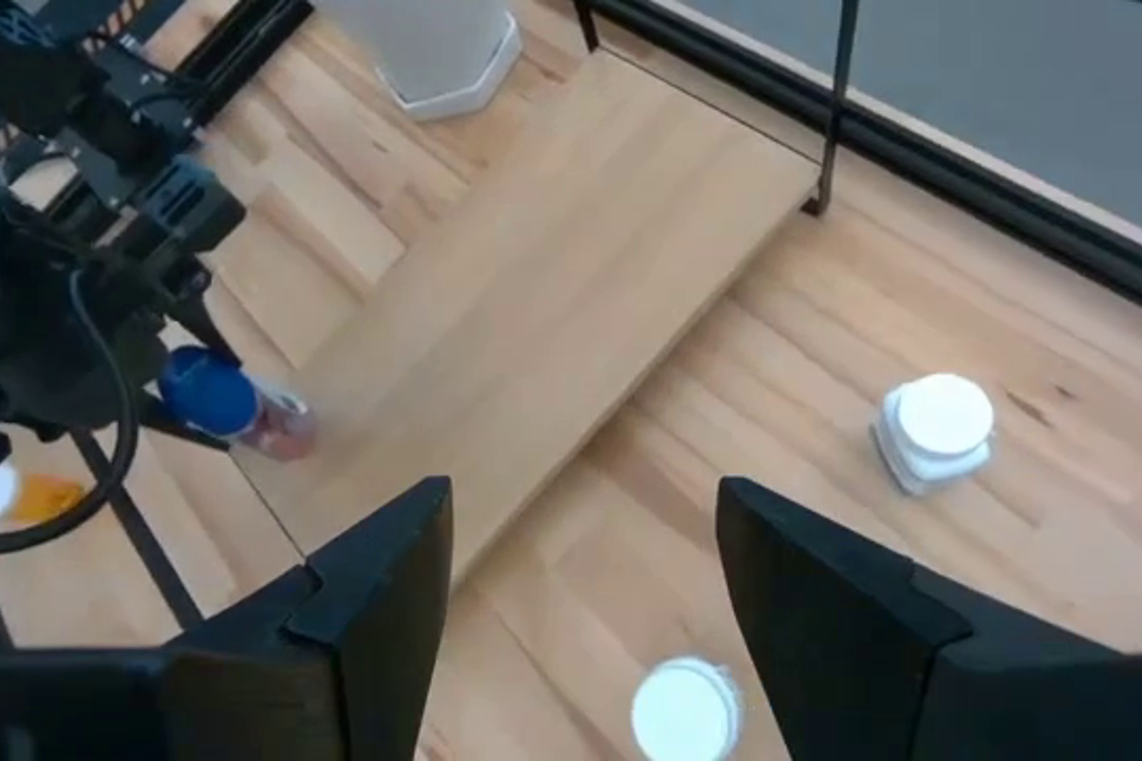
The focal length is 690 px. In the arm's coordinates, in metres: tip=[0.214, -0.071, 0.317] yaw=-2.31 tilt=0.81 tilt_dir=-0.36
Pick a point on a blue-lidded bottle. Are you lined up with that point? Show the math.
Blue-lidded bottle: at (216, 398)
Going straight down, the gripper lands at: (749, 617)
Gap right in the image ≈ -0.260 m
Gap up in the image ≈ 0.112 m
Image right, in the arm's axes = (cos(yaw), sin(yaw)) = (cos(-2.31), sin(-2.31)) = (-0.674, -0.739)
Image up, in the arm's axes = (-sin(yaw), cos(yaw)) = (0.739, -0.674)
Move = gap right × image right + gap up × image up = -0.260 × (-0.674, -0.739) + 0.112 × (0.739, -0.674) = (0.258, 0.117) m
Goal = tip + move = (0.214, -0.071) + (0.258, 0.117) = (0.472, 0.046) m
Distance to move = √(0.258² + 0.117²) = 0.283 m
Lined up (within 0.02 m)? 0.283 ≥ 0.02, so no
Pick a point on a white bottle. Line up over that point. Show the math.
White bottle: at (935, 423)
Going straight down, the gripper lands at: (749, 617)
Gap right in the image ≈ 0.099 m
Gap up in the image ≈ 0.081 m
Image right, in the arm's axes = (cos(yaw), sin(yaw)) = (cos(-2.31), sin(-2.31)) = (-0.674, -0.739)
Image up, in the arm's axes = (-sin(yaw), cos(yaw)) = (0.739, -0.674)
Move = gap right × image right + gap up × image up = 0.099 × (-0.674, -0.739) + 0.081 × (0.739, -0.674) = (-0.007, -0.128) m
Goal = tip + move = (0.214, -0.071) + (-0.007, -0.128) = (0.207, -0.199) m
Distance to move = √((-0.007)² + (-0.128)²) = 0.128 m
Lined up before moving (within 0.02 m)? 0.128 ≥ 0.02, so no
